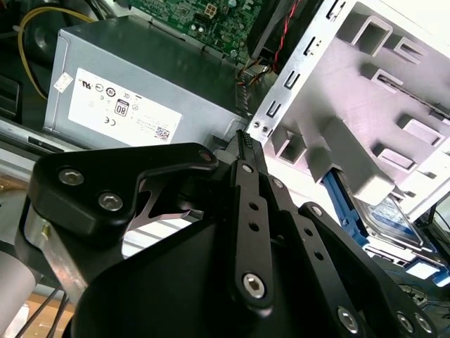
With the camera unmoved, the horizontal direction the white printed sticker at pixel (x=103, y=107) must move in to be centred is right.
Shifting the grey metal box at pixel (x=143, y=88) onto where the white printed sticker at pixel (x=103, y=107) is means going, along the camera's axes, 3.1 cm left, 1.1 cm down and 0.8 cm forward.
